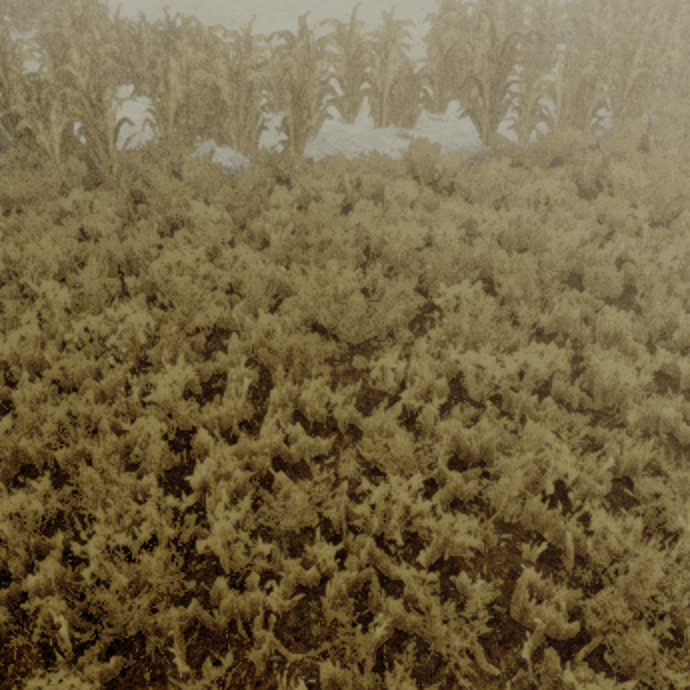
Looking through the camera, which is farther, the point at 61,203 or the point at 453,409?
the point at 61,203

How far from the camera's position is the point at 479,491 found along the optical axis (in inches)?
231

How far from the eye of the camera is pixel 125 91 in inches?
480

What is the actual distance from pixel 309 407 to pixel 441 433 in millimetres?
1188

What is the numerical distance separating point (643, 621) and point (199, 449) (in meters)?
3.51

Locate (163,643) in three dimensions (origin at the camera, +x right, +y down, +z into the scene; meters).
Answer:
(-1.31, 2.06, 4.75)

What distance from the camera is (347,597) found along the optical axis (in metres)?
4.96

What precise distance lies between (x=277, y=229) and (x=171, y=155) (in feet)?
7.80

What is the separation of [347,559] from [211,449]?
1.40 metres

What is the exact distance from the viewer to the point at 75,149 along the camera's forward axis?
29.7ft

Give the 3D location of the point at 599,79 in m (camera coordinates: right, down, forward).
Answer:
(3.77, -4.03, 9.65)

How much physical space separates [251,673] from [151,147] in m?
7.10

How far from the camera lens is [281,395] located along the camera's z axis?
612cm

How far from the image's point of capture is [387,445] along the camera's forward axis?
601cm

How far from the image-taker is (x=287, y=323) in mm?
6773

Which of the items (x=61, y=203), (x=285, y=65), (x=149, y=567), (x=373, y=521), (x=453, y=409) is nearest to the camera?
(x=149, y=567)

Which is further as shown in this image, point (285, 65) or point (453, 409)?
point (285, 65)

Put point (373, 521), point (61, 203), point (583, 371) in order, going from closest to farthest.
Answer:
point (373, 521), point (583, 371), point (61, 203)

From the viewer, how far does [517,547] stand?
5540 mm

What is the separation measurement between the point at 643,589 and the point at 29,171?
865cm

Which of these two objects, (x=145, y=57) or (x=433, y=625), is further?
(x=145, y=57)

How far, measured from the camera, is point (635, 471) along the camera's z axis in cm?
595

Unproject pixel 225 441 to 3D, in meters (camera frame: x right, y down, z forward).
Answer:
(-1.15, 0.86, 6.07)
